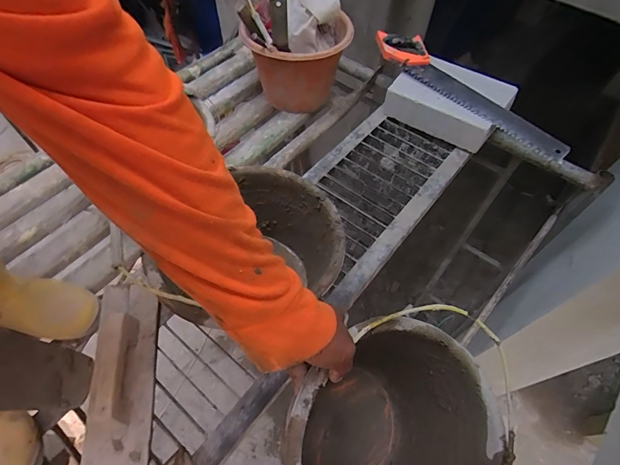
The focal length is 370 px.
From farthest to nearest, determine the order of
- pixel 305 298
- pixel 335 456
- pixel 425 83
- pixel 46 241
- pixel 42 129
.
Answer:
pixel 425 83 > pixel 46 241 > pixel 335 456 > pixel 305 298 > pixel 42 129

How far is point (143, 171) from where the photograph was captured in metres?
0.24

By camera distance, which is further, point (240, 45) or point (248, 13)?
point (240, 45)

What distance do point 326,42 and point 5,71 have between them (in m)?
0.92

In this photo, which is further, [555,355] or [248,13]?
[555,355]

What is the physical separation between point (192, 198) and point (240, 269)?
6.9 centimetres

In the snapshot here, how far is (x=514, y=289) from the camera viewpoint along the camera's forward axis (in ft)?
3.86

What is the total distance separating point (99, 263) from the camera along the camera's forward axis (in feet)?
2.50

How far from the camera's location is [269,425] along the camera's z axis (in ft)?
7.65

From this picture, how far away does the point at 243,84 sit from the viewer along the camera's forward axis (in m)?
1.14

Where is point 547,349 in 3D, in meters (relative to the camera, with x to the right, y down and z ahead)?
(0.607, 0.297, 0.946)

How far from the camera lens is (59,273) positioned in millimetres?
745

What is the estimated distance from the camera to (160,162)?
0.24 meters

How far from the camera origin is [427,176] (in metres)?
0.87

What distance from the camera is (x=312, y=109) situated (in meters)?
1.04

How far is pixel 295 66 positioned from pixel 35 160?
67.8 cm

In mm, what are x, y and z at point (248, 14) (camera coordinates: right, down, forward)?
(-142, -509, 865)

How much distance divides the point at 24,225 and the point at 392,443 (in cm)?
85.3

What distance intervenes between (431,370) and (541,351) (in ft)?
2.09

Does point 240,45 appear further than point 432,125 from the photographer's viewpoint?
Yes

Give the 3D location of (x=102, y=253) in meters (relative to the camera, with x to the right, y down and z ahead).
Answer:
(-0.437, 0.044, 0.780)

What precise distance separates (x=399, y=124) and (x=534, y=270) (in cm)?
61.6

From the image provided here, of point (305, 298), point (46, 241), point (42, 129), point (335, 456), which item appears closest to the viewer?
point (42, 129)
